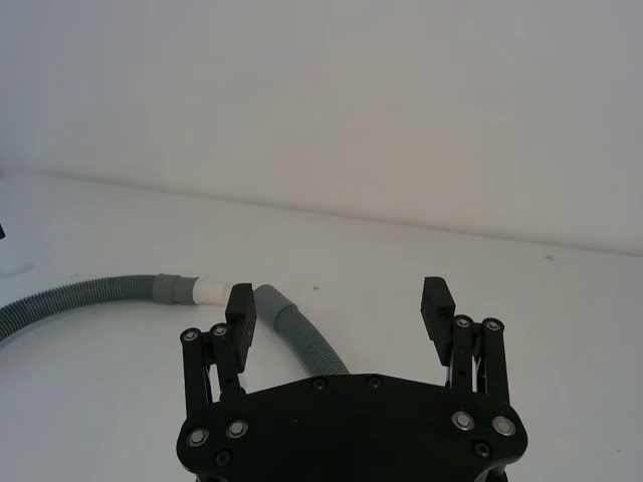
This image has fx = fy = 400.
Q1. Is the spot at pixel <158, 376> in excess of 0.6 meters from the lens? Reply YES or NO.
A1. NO

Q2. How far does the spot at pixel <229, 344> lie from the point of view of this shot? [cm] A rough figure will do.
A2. approx. 15 centimeters

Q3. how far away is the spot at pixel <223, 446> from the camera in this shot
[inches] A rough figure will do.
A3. approx. 4 inches

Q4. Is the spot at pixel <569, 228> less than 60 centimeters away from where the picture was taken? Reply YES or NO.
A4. YES

